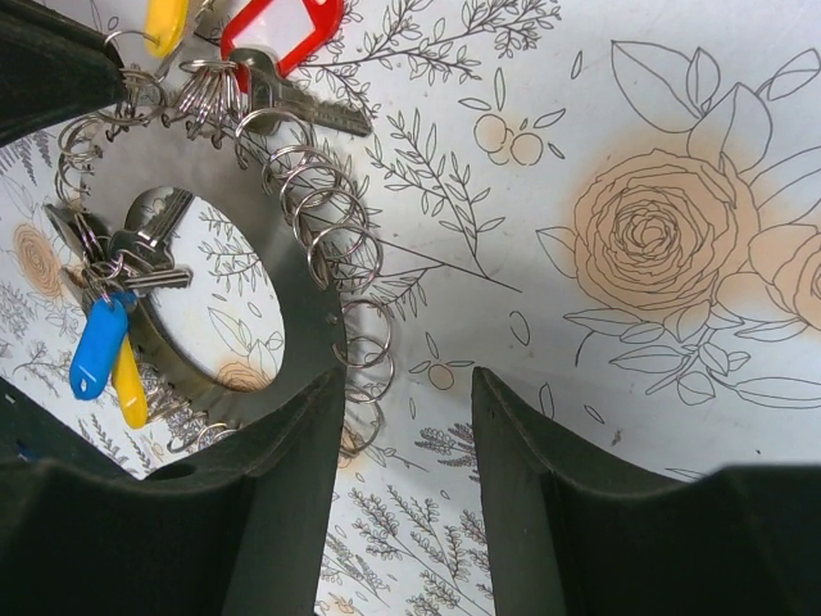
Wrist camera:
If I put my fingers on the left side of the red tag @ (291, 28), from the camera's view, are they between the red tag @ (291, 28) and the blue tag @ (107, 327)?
yes
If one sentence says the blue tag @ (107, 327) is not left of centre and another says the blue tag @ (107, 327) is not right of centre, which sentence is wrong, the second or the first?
the first
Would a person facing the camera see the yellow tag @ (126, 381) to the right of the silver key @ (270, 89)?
yes
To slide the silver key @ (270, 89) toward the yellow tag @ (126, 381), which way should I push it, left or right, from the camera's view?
left
